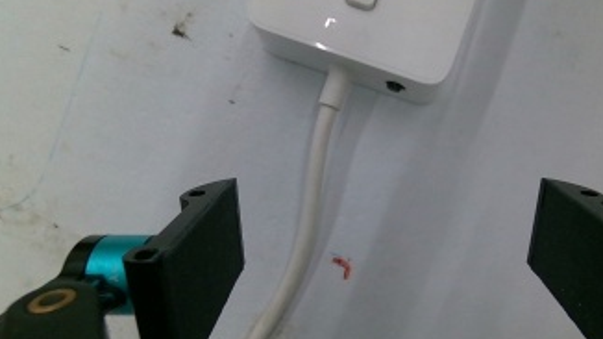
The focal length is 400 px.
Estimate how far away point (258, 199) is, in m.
0.190
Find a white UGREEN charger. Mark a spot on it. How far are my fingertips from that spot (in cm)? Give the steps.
Where the fingertips would meet: at (385, 224), depth: about 11.4 cm
White UGREEN charger: at (380, 26), depth: about 15.9 cm
Ahead = object depth - fingertip depth = 15.9 - 11.4 = 4.5 cm
Right of the fingertips: about 0.2 cm
Down from the fingertips: about -7.5 cm
Straight-line distance = sqrt(ahead^2 + right^2 + down^2) = sqrt(4.5^2 + 0.2^2 + (-7.5)^2) = 8.7 cm
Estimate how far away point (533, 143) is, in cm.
18.4
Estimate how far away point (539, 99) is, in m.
0.184
